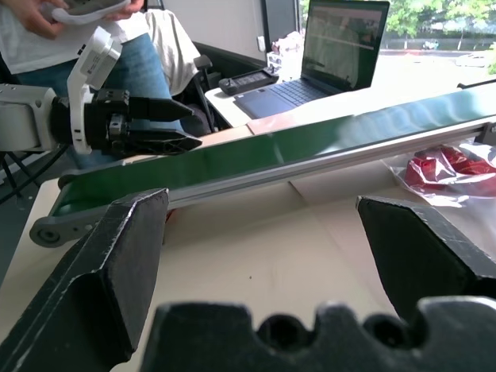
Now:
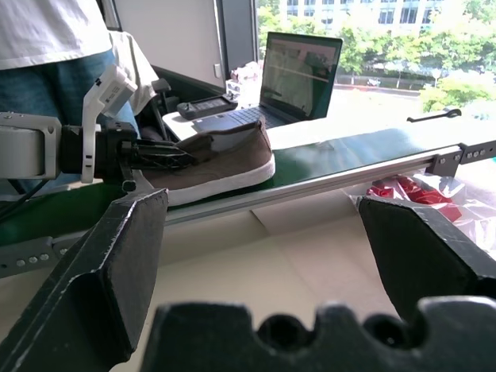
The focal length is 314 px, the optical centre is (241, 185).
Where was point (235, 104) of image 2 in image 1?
[276, 77]
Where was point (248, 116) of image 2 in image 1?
[289, 89]
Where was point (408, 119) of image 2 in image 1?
[458, 85]
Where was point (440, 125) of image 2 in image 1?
[495, 91]
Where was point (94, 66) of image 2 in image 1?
[140, 47]
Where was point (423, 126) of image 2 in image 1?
[475, 92]
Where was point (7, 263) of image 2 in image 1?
[75, 227]
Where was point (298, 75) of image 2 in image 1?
[342, 43]
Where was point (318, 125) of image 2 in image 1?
[361, 96]
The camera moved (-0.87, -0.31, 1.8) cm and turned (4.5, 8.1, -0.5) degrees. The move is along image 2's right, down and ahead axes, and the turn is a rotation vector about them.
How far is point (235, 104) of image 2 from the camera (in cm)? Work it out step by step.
In image 1: (276, 77)
Lens distortion: small
Corrected for the turn = (276, 77) rotated by (-4.5, -8.1, 0.5) degrees = (232, 105)
Shift in x = 232 − 235 = -3 px, too small to triangulate
Depth by eye ≈ 92.3 cm
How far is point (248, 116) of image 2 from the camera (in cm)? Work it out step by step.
In image 1: (289, 89)
Lens distortion: small
Corrected for the turn = (289, 89) rotated by (-4.5, -8.1, 0.5) degrees = (244, 117)
Shift in x = 244 − 248 = -4 px, too small to triangulate
Depth by eye ≈ 88.4 cm
